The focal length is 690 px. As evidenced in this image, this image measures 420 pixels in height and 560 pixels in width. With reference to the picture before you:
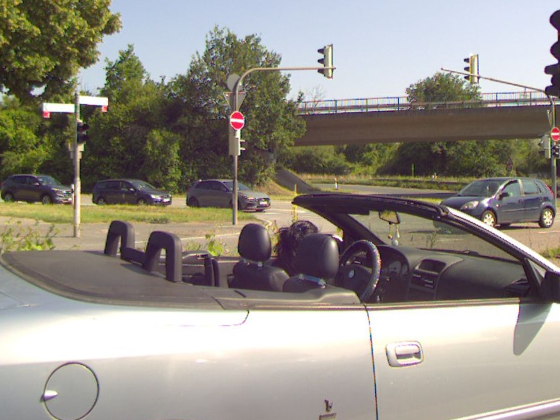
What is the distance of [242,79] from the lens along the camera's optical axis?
159ft

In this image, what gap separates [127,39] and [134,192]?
79.9ft

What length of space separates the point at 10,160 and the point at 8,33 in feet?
114

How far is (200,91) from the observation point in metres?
49.0

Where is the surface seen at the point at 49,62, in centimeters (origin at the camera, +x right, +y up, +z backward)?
(-671, 412, -1943)

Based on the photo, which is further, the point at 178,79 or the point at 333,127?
the point at 333,127

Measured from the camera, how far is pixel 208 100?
46.9m

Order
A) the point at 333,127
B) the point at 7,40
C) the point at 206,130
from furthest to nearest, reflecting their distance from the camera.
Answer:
the point at 333,127, the point at 206,130, the point at 7,40

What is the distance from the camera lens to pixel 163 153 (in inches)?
1846

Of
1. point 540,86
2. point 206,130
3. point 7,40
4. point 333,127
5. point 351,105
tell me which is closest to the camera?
point 540,86

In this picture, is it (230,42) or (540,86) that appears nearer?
(540,86)

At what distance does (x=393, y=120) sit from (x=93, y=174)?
24.9 meters

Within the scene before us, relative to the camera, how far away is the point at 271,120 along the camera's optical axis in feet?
158

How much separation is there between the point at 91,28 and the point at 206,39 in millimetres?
29240

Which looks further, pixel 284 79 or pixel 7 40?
pixel 284 79

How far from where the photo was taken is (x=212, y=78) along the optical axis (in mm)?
51369

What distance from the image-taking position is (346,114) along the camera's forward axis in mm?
56100

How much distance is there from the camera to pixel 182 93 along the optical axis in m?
50.9

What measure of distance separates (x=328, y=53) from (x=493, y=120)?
34.6 m

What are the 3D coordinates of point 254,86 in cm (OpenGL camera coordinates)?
(-178, 816, -4664)

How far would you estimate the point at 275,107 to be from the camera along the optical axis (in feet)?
157

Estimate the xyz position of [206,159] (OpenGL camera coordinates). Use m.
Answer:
(-5.29, 3.50, -48.57)

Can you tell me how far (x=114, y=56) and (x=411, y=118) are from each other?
24.8 m
